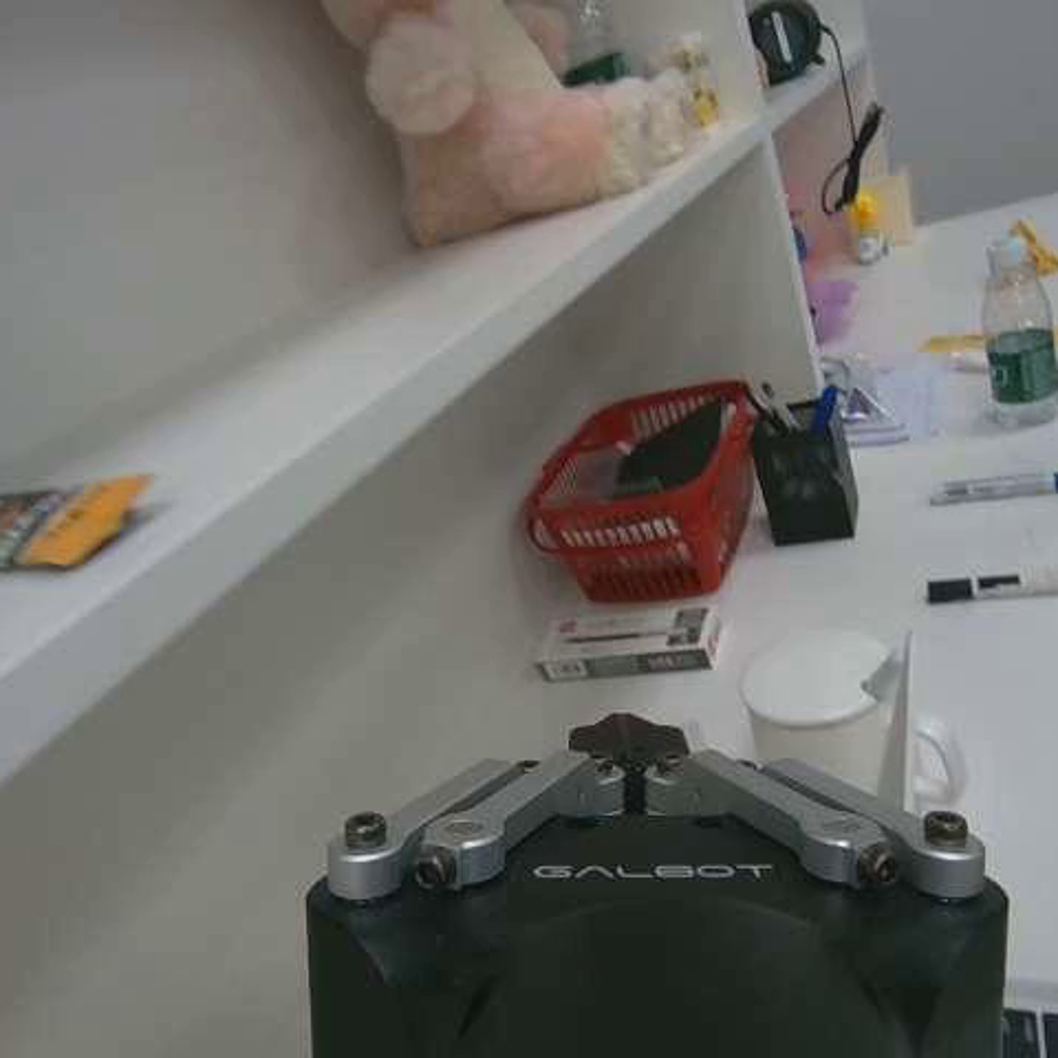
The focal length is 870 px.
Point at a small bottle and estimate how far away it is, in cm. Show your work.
Pixel: (1021, 340)
Endpoints: (1009, 239), (1029, 423)
Span in pixels = √((1029 − 1009)² + (423 − 239)²) = 185 px
Physical span ≈ 17.3 cm
Depth = focal length × physical span ÷ span in pixels = 870 × 17.3 ÷ 185 = 81.4 cm
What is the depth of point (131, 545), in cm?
21.1
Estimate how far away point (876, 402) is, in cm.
93.6
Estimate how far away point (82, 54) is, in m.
0.45
